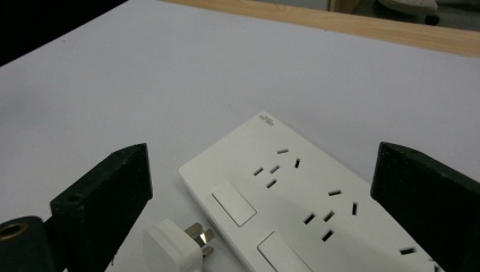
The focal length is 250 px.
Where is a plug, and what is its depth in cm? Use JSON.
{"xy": [177, 251], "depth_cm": 12.7}
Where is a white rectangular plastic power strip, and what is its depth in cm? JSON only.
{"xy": [296, 214], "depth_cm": 14.2}
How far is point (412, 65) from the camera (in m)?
0.25
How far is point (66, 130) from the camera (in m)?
0.26
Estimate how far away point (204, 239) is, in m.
0.15
